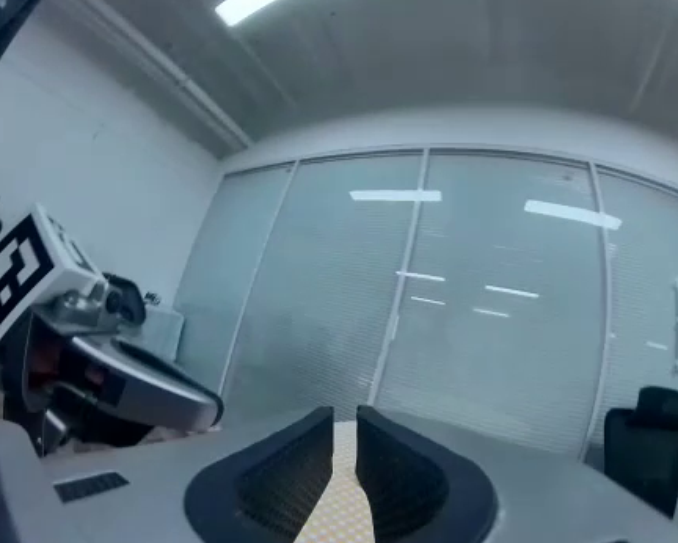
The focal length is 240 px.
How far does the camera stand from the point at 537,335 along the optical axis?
866mm

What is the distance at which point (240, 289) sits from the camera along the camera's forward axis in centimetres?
172.7

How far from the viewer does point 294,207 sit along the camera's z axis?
177.0cm

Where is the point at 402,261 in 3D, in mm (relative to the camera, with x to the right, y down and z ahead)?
(348, -58, 1274)

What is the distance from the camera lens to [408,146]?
4.927ft

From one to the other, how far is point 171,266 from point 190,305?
463 mm

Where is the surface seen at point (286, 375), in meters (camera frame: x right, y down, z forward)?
(-0.322, 0.629, 1.336)

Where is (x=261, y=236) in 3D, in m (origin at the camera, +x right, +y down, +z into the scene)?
(-0.612, -0.284, 1.824)

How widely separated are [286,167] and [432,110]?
1.27m

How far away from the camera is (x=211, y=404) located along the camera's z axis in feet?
0.41

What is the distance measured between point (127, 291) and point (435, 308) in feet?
6.80

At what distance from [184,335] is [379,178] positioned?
2.07m

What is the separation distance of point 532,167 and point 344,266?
129.5cm

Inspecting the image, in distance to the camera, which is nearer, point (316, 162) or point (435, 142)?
point (435, 142)

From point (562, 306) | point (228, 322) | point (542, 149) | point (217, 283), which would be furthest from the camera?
point (217, 283)

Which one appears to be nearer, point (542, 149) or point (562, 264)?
point (562, 264)

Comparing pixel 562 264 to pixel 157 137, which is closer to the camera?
pixel 562 264

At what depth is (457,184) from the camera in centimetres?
128.9

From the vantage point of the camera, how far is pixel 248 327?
158.3 centimetres

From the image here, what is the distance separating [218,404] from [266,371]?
4.741 feet

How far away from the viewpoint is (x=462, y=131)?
1.38m

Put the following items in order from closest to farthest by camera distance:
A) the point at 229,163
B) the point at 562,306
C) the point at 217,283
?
1. the point at 562,306
2. the point at 217,283
3. the point at 229,163

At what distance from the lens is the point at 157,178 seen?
185.1 cm
